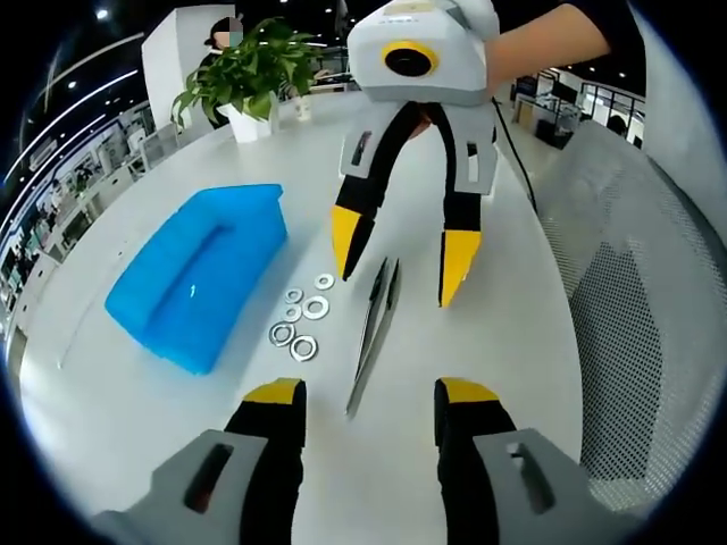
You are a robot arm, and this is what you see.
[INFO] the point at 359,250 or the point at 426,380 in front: point at 426,380
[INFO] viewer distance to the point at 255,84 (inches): 14
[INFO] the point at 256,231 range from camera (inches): 7
